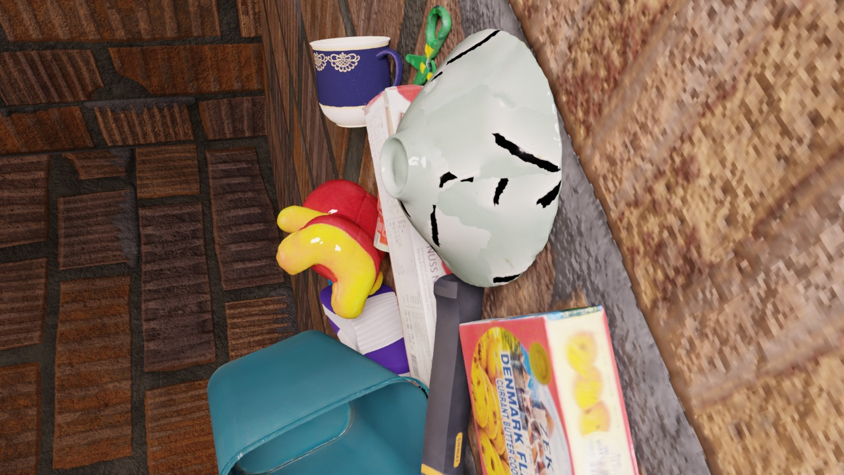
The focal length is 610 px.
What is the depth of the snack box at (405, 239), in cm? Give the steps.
Opposite edges: (382, 91), (428, 385)
True size ≈ 27.5 cm
Size in pixels = sqrt((428 - 382)^2 + (385 - 91)^2) = 298 px
Distance from the camera = focal length * true size / size in pixels = 610 * 27.5 / 298 = 56.3 cm
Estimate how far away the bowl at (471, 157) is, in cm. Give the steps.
Opposite edges: (484, 29), (482, 287)
True size ≈ 17.2 cm
Size in pixels = sqrt((484 - 482)^2 + (287 - 29)^2) = 258 px
Distance from the camera = focal length * true size / size in pixels = 610 * 17.2 / 258 = 40.7 cm
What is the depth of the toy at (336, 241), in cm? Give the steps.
Opposite edges: (342, 179), (342, 317)
True size ≈ 16.9 cm
Size in pixels = 317 - 179 = 138 px
Distance from the camera = focal length * true size / size in pixels = 610 * 16.9 / 138 = 74.7 cm
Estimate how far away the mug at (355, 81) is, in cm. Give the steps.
Opposite edges: (316, 80), (401, 80)
True size ≈ 9.4 cm
Size in pixels = 401 - 316 = 85 px
Distance from the camera = focal length * true size / size in pixels = 610 * 9.4 / 85 = 67.5 cm
